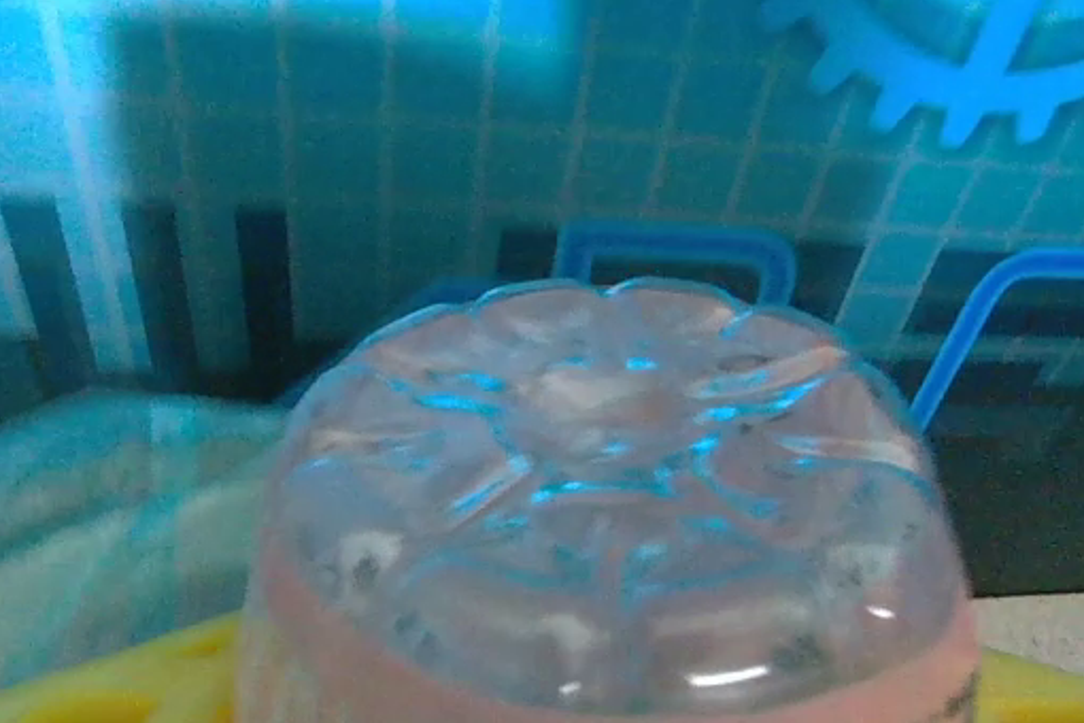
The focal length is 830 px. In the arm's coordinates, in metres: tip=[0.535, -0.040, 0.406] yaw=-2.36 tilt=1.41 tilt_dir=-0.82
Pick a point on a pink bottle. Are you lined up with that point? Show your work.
Pink bottle: at (611, 592)
Going straight down, the gripper lands at: (568, 660)
Offset right in the picture ≈ -0.001 m
Offset up in the picture ≈ -0.013 m (measured in the arm's xy plane; from this camera angle, the point appears above the landing spot)
Picture right, in the arm's axes = (cos(yaw), sin(yaw)) = (cos(-2.36), sin(-2.36)) = (-0.710, -0.704)
Picture up, in the arm's axes = (-sin(yaw), cos(yaw)) = (0.704, -0.710)
Move = offset right * picture right + offset up * picture up = -0.001 * (-0.710, -0.704) + (-0.013) * (0.704, -0.710) = (-0.008, 0.010) m
Goal = tip + move = (0.535, -0.040) + (-0.008, 0.010) = (0.527, -0.030) m
Length of the move = sqrt((-0.008)^2 + 0.010^2) = 0.013 m
Lined up (within 0.02 m)? 0.013 < 0.02, so yes
